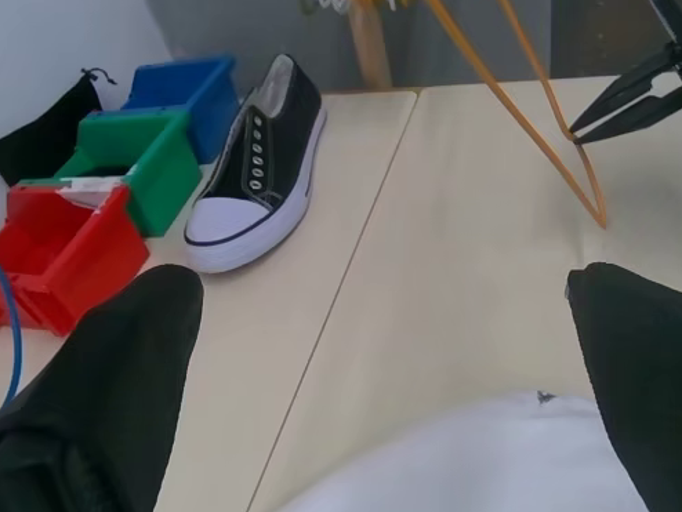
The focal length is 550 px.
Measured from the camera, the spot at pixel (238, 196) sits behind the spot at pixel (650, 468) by 38.1 cm.
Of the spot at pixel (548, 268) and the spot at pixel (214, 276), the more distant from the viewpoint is the spot at pixel (214, 276).
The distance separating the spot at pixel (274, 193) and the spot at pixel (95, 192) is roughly 15.5 cm.
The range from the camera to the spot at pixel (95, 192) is 46.9 cm.
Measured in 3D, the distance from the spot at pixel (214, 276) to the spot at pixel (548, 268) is 26.8 cm.
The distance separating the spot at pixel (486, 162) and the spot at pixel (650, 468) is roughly 43.5 cm.
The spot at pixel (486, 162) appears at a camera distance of 48.9 cm.
